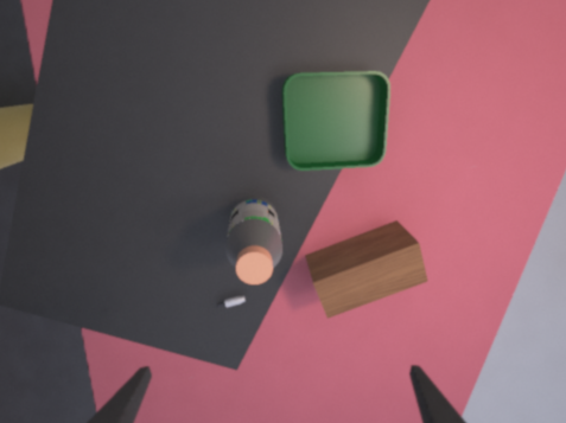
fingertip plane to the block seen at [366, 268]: 8.7 inches
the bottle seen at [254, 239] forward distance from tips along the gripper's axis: 7.0 inches
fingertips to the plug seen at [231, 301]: 12.4 inches
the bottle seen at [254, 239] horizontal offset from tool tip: 1.3 inches to the left
